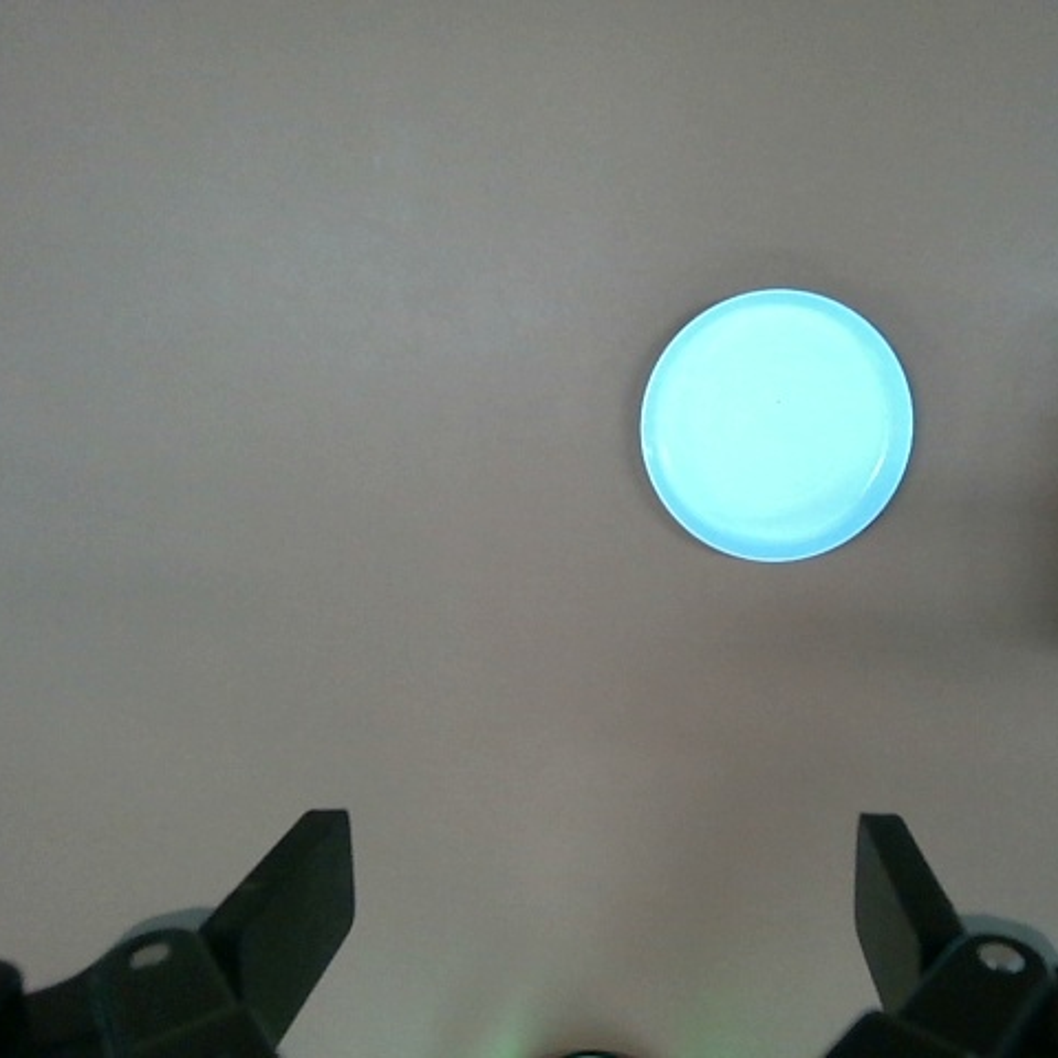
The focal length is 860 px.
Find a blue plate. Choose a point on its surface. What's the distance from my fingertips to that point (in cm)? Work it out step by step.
Where the fingertips would meet: at (603, 861), depth ~ 16.4 cm
Blue plate: at (774, 413), depth ~ 59.3 cm
Forward = object depth - fingertip depth = 59.3 - 16.4 = 42.9 cm
Right of the fingertips ~ 9.2 cm
Down from the fingertips ~ -14.9 cm
Distance = sqrt(forward**2 + right**2 + down**2) = sqrt(42.9**2 + 9.2**2 + (-14.9)**2) = 46.3 cm
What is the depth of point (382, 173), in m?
0.582
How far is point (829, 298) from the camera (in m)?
0.584
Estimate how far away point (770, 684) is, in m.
0.636
